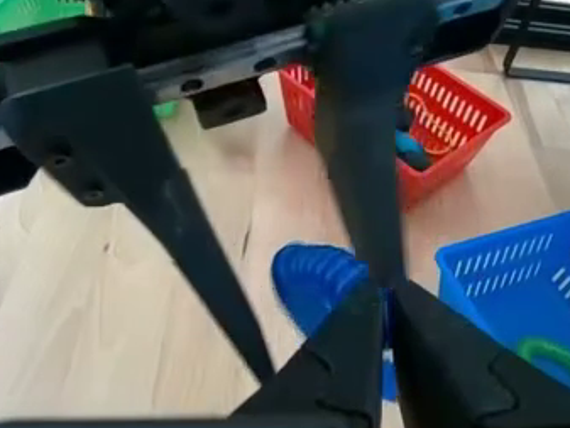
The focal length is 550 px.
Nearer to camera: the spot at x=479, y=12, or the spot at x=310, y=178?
the spot at x=479, y=12

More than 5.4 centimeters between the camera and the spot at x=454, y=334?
yes

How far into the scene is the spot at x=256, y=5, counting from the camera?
13.5 centimeters

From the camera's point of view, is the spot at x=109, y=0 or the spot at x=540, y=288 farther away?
the spot at x=540, y=288

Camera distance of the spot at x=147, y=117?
12.2 centimeters

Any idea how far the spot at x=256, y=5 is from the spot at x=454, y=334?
9.5 centimeters

